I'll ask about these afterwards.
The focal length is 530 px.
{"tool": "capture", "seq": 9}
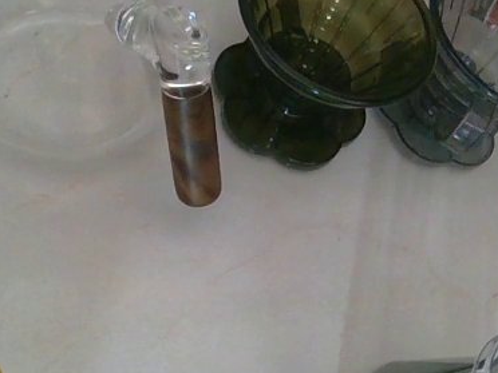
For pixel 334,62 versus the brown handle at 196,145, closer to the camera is the brown handle at 196,145.
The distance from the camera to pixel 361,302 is 28.7 centimeters.
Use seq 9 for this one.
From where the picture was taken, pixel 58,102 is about 28.4 centimeters away.
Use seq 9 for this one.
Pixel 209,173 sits 23.6 centimeters from the camera.
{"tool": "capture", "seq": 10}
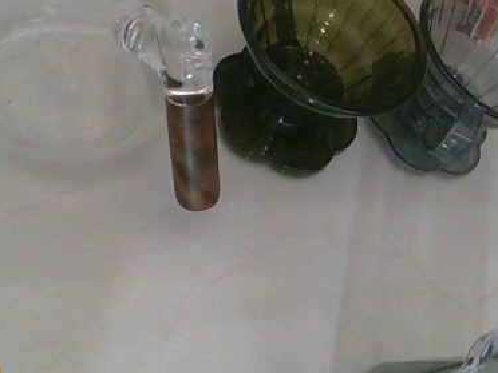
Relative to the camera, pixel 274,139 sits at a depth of 31.3 centimeters.
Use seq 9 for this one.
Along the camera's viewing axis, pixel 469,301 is 30.6 centimeters out.
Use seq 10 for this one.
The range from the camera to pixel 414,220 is 33.4 centimeters.
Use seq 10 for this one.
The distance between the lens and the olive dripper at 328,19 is 31.2 centimeters.
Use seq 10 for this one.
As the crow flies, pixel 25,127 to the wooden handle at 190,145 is 10.7 centimeters.
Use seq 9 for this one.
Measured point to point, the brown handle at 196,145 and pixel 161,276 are 7.6 centimeters apart.
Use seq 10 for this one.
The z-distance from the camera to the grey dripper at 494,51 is 34.6 centimeters.
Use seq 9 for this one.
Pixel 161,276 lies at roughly 26.1 centimeters from the camera.
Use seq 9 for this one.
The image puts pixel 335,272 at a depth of 28.9 centimeters.
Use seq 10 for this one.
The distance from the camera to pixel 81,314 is 24.9 centimeters.
